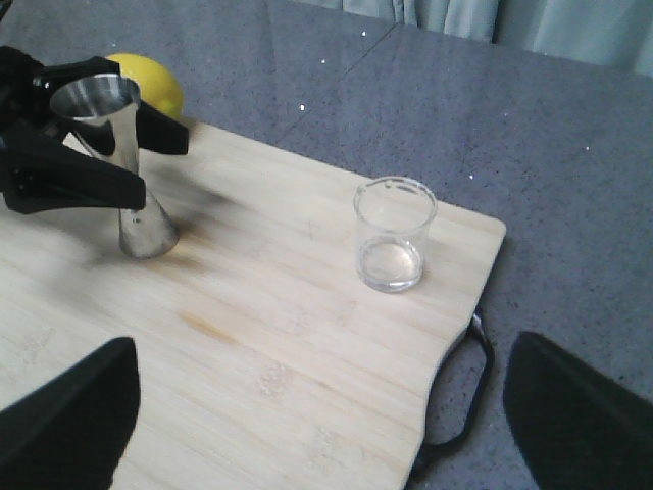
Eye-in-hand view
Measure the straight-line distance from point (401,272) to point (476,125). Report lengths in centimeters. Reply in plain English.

The segment joining point (401,272) and point (476,125) has a length of 22.8 cm.

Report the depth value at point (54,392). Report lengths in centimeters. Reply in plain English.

Point (54,392) lies at roughly 8.8 cm from the camera.

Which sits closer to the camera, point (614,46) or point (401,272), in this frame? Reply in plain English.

Between point (401,272) and point (614,46), the nearer to the camera turns out to be point (401,272).

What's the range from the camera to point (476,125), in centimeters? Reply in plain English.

Point (476,125) sits 48.3 cm from the camera.

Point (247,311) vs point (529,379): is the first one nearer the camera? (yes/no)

No.

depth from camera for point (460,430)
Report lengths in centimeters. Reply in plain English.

In camera coordinates, point (460,430) has a depth of 27.5 cm.

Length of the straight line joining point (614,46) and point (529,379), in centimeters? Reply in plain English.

The Euclidean distance from point (614,46) to point (529,379) measures 57.0 cm.

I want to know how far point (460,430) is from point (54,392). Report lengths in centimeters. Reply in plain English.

The 3D distance between point (460,430) and point (54,392) comes to 23.6 cm.

